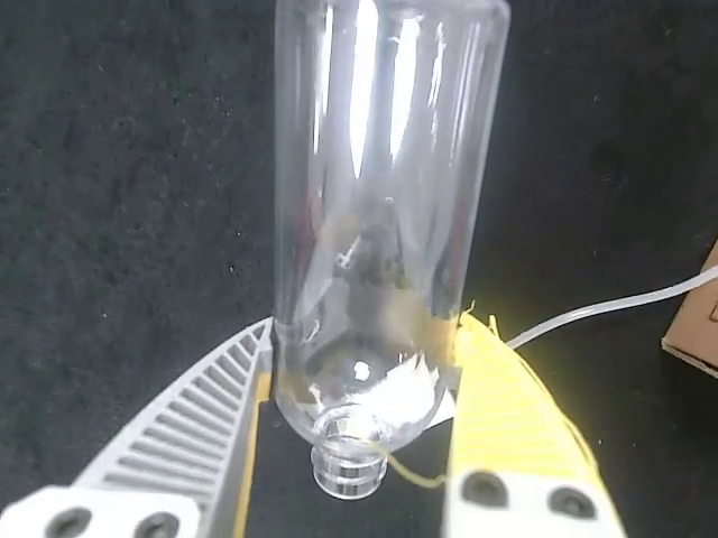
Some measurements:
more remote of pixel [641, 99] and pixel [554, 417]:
Pixel [641, 99]
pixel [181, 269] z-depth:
18.3 cm
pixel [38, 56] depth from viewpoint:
17.3 cm
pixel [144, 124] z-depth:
17.7 cm
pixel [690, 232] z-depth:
18.3 cm
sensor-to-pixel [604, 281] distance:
18.5 cm
